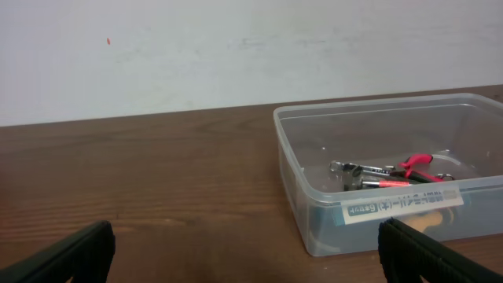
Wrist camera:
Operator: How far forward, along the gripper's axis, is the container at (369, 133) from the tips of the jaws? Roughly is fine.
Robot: 29 cm
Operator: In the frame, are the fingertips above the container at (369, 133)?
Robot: No
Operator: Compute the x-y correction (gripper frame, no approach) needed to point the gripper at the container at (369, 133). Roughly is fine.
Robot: Right by 18 cm, down by 9 cm
